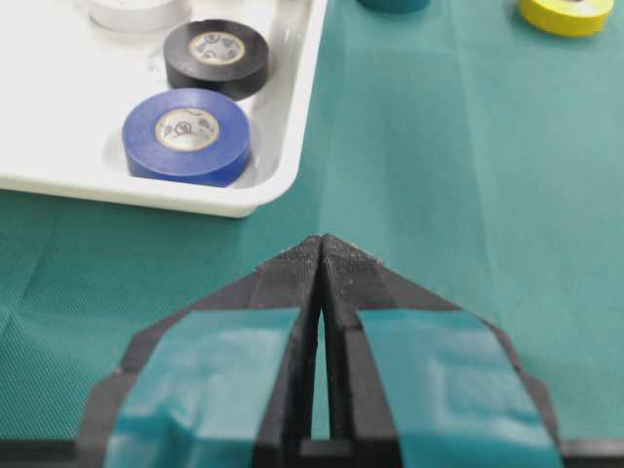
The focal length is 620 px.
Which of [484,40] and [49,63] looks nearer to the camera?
[49,63]

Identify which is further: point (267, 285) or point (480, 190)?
point (480, 190)

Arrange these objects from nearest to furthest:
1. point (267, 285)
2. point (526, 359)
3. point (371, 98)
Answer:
point (267, 285) → point (526, 359) → point (371, 98)

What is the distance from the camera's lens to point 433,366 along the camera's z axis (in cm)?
7.8

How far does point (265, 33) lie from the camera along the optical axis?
427 millimetres

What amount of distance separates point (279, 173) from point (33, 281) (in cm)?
12.2

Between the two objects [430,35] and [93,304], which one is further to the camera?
[430,35]

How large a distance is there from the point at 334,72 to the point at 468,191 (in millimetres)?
129

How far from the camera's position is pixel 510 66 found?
17.06 inches

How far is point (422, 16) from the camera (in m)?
0.473

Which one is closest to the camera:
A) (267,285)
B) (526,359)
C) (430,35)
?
(267,285)

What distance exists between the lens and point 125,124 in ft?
1.039

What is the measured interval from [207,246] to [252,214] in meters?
0.030

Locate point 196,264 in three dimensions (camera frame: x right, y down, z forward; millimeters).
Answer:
(-50, 16, 295)

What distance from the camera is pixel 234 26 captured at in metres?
0.391

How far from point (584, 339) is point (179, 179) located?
0.203 m

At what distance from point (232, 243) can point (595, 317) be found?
6.94 inches

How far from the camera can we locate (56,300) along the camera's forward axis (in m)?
0.275

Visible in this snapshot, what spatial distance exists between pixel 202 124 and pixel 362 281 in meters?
0.231

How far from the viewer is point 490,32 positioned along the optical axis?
0.464 metres

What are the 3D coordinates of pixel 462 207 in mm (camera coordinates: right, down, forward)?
(87, -13, 335)

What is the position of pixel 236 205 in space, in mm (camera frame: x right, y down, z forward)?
(-29, -11, 282)

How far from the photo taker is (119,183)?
11.00 inches
